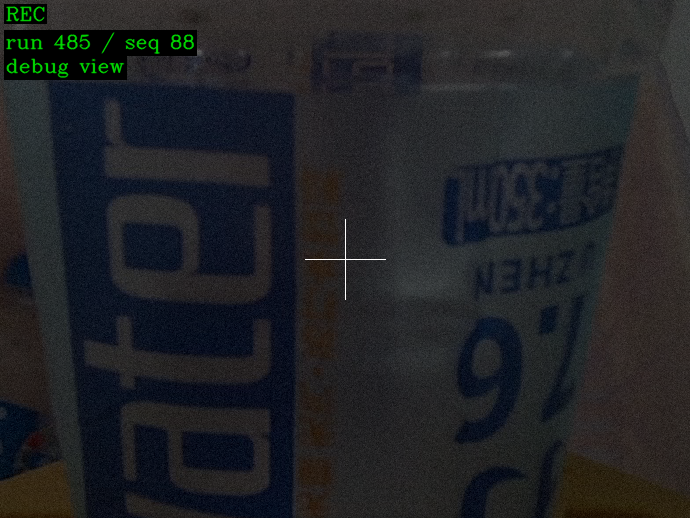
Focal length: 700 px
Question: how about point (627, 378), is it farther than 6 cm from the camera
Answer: Yes

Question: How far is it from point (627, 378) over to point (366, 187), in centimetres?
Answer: 8.9 cm

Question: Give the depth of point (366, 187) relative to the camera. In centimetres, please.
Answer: 4.5 cm

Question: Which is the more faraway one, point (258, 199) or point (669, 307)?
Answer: Point (669, 307)

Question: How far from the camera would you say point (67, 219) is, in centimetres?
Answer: 4.7 cm

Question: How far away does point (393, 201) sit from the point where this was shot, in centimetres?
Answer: 4.6 cm

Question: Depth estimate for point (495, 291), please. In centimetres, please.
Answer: 5.0 cm

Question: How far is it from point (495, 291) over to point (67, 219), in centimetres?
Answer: 3.0 cm

